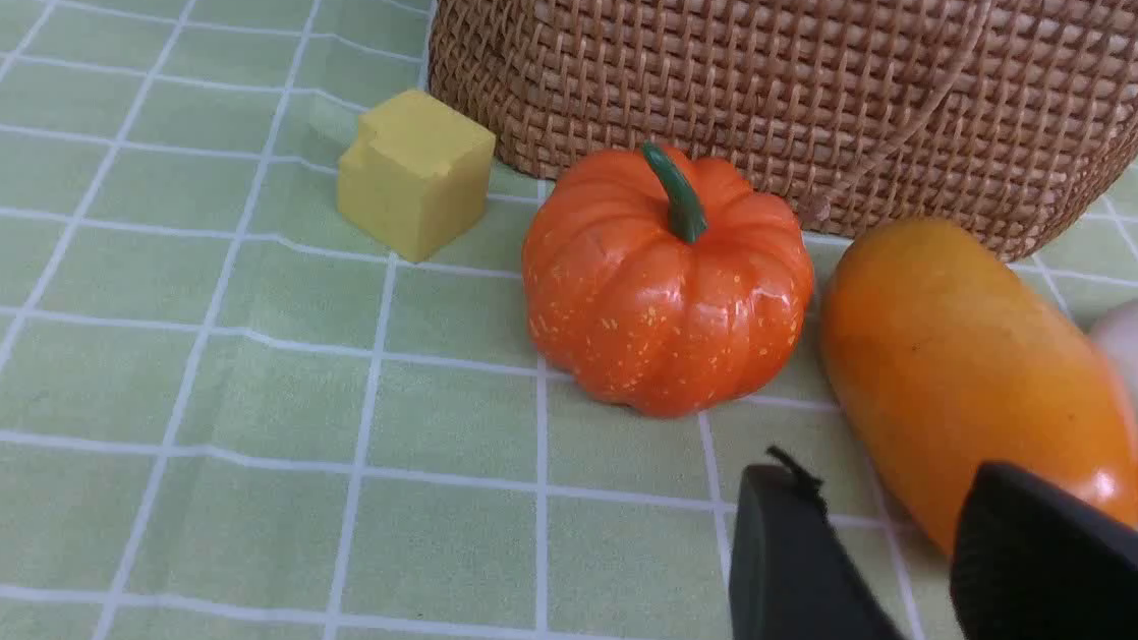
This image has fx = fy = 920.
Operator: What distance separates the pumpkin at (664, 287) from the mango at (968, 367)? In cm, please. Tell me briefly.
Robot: The pumpkin and the mango are 7.8 cm apart.
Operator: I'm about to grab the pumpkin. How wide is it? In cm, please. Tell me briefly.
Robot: Measured across, the pumpkin comes to 7.8 cm.
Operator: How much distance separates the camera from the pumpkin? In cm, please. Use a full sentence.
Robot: As far as I can tell, the pumpkin is 23.1 cm from the camera.
